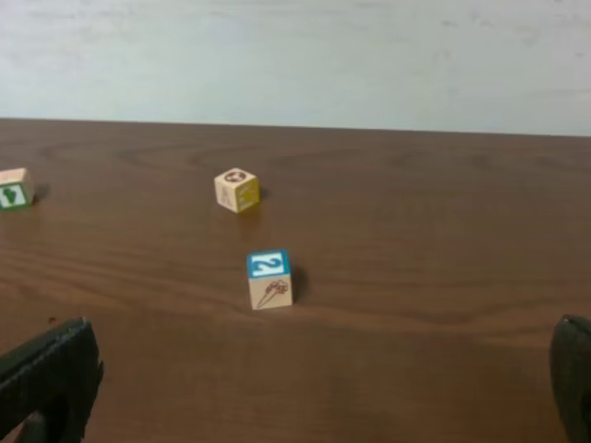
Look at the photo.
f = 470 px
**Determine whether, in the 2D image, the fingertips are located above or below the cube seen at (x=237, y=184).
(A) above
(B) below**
(B) below

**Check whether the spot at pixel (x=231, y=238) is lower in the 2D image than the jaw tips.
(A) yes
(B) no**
(B) no

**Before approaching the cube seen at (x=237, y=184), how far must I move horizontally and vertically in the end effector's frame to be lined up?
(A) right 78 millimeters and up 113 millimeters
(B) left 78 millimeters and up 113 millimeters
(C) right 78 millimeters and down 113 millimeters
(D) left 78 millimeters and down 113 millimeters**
(D) left 78 millimeters and down 113 millimeters

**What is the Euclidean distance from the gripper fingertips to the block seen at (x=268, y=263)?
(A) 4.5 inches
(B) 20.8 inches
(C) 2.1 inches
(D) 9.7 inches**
(D) 9.7 inches

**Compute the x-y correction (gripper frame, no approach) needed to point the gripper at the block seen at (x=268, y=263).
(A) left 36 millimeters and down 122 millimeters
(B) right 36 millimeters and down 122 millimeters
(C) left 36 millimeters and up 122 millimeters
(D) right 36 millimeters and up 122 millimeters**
(A) left 36 millimeters and down 122 millimeters

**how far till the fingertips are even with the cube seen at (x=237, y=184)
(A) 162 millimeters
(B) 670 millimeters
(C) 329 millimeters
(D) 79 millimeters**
(C) 329 millimeters

